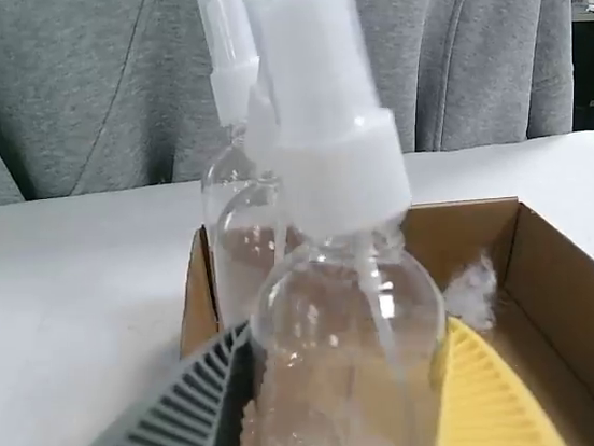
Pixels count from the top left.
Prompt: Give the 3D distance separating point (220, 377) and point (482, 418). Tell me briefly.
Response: The segment joining point (220, 377) and point (482, 418) has a length of 52 millimeters.

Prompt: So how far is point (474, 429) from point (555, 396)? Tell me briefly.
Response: Between point (474, 429) and point (555, 396), the distance is 210 millimeters.

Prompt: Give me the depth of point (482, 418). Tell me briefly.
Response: Relative to the camera, point (482, 418) sits at a depth of 88 millimeters.

